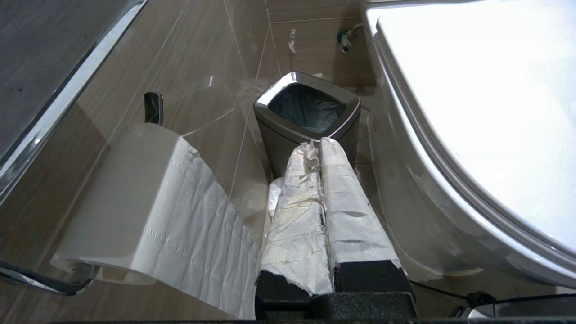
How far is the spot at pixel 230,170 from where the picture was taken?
58.5 centimetres

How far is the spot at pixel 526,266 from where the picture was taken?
33.6 centimetres

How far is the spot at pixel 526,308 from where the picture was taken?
44.2 centimetres

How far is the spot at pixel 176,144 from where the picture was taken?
22.4 centimetres

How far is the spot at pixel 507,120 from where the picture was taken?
38.4 centimetres

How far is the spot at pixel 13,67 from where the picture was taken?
11.5 centimetres

